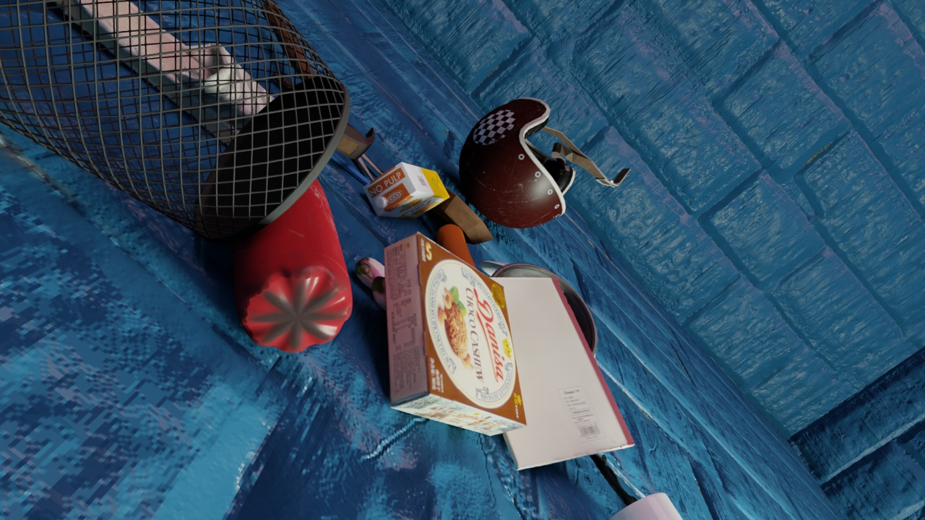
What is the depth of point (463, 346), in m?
0.559
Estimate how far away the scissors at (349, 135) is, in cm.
88.3
